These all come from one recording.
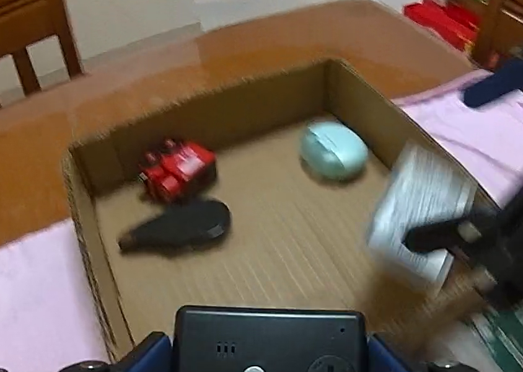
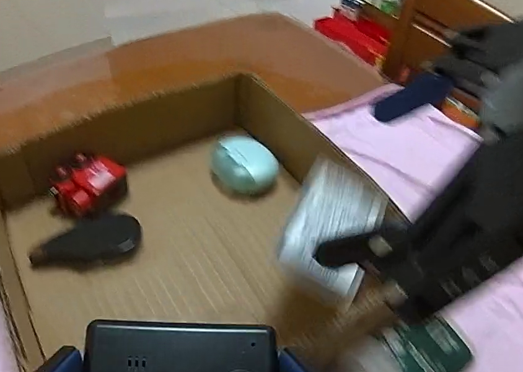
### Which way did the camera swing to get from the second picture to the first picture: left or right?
Left.

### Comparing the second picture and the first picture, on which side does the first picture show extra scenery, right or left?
Left.

